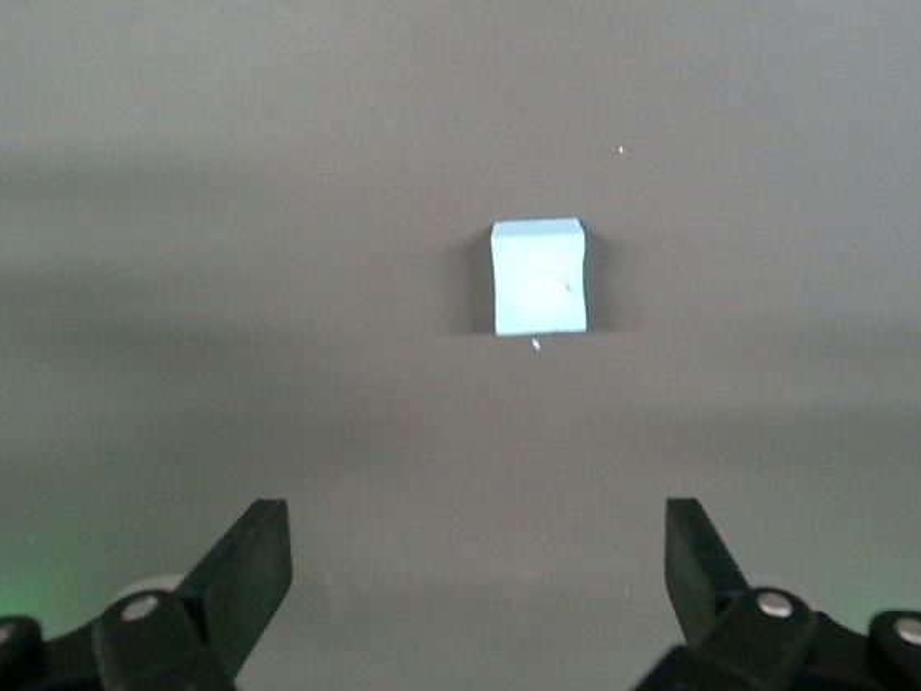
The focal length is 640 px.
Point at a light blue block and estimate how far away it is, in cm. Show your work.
Pixel: (538, 254)
Edges: (495, 279), (581, 274)
Apparent span = √((581 - 495)² + (279 - 274)²) = 86 px
True span ≈ 5.3 cm
Depth = focal length · true span / apparent span = 640 · 5.3 / 86 = 39.4 cm
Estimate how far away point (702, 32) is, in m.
0.41
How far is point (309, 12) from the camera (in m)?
0.41
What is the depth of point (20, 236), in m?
0.45
